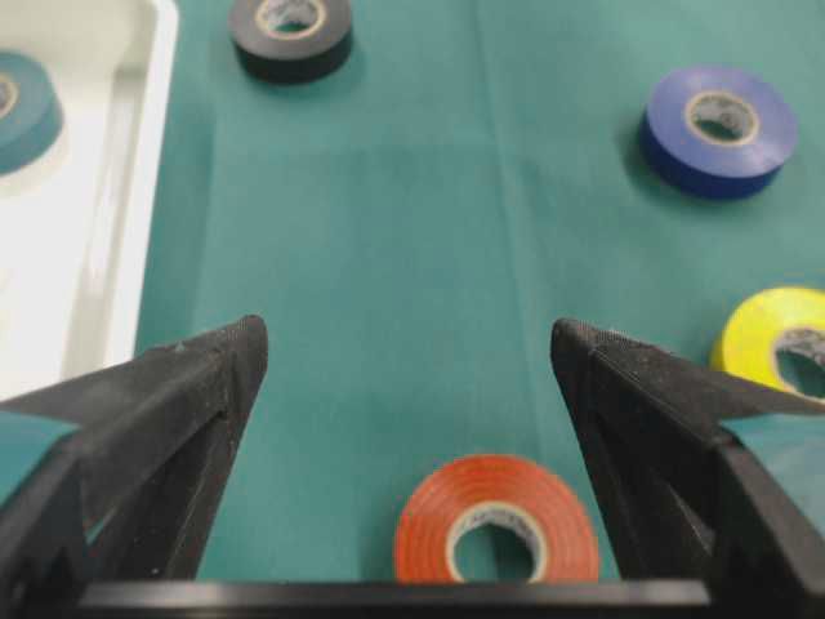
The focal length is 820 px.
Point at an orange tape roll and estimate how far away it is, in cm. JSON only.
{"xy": [505, 490], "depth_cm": 30.9}
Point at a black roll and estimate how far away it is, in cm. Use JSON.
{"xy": [290, 41], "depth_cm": 43.3}
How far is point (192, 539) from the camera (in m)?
0.128
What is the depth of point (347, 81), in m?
0.443
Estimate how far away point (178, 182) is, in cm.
40.5
